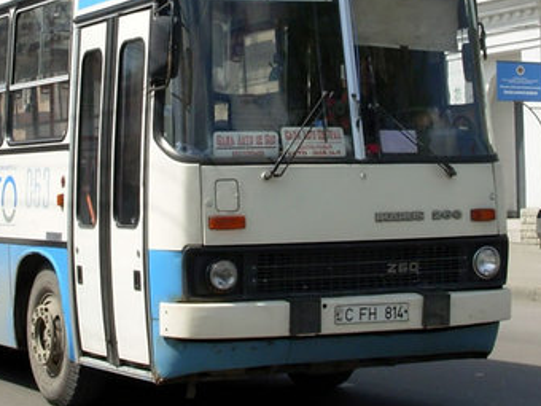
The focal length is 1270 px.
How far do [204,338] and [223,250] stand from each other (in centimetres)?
51

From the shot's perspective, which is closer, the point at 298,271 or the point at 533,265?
the point at 298,271

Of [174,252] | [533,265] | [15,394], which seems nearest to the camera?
[174,252]

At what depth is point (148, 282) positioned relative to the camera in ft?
24.7

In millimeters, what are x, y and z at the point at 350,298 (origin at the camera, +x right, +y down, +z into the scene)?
(472, 562, 7603)

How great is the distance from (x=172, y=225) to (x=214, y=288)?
44 cm

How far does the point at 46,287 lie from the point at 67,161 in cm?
98

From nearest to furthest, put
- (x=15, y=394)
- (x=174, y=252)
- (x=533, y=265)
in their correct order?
(x=174, y=252)
(x=15, y=394)
(x=533, y=265)

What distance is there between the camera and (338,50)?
25.4 feet

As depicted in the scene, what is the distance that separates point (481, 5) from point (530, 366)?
1594cm

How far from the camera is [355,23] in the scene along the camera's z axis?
7862 mm

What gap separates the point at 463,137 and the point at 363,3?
1.08m

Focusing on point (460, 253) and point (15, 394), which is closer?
point (460, 253)

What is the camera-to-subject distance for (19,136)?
31.2 feet

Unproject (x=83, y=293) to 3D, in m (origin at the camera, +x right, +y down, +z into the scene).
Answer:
(-1.23, 0.60, 8.37)

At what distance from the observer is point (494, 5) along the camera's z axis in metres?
25.3

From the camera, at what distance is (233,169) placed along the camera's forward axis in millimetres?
7367

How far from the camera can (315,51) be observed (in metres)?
7.68

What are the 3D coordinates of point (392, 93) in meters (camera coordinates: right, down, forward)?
(0.75, -0.68, 7.90)

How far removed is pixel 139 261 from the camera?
7.65 m

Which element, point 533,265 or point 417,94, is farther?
point 533,265

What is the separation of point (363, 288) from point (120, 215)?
1.57 meters

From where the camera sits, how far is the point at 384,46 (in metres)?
7.91
